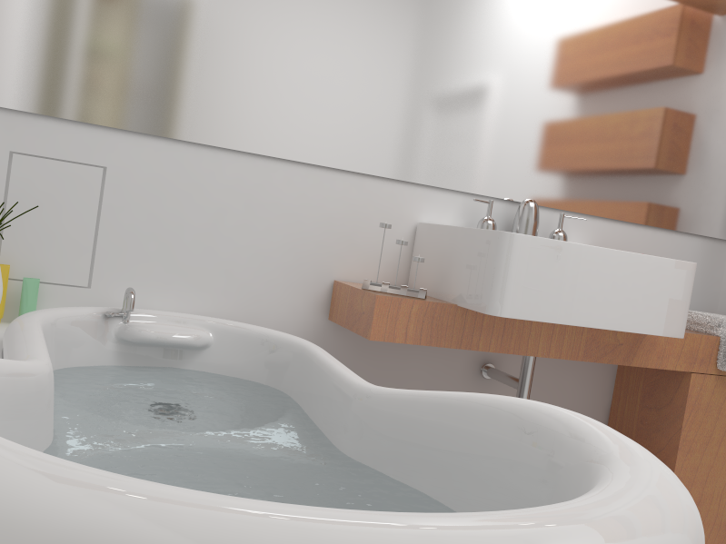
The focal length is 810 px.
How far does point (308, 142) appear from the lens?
238cm

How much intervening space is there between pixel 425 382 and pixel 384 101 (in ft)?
2.96

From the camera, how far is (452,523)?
631 mm

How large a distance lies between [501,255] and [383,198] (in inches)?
22.0

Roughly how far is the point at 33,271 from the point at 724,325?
2093mm

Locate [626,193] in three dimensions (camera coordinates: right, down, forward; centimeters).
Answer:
(92, -27, 280)

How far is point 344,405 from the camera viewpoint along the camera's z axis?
5.31 feet

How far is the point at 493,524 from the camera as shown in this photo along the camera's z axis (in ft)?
2.11

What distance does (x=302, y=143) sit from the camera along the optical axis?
2375 mm

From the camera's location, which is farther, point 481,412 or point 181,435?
point 181,435

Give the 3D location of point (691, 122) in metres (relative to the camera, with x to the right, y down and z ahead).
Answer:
(1.17, -0.54, 2.86)

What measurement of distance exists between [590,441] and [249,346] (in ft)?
4.17

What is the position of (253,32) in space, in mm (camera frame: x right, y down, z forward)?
(-311, -679, 2294)

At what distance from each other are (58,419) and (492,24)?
5.83ft

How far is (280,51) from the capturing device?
2.33 m

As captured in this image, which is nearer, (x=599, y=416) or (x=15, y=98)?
(x=15, y=98)

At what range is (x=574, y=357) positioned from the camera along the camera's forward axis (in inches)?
93.3

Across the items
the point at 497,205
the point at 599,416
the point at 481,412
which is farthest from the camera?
the point at 599,416

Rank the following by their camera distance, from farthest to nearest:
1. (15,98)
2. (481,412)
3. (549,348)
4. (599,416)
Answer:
1. (599,416)
2. (549,348)
3. (15,98)
4. (481,412)

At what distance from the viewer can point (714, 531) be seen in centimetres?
264

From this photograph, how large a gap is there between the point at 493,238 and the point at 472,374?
2.39ft

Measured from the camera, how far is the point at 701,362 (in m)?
2.54

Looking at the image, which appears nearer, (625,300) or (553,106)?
(625,300)
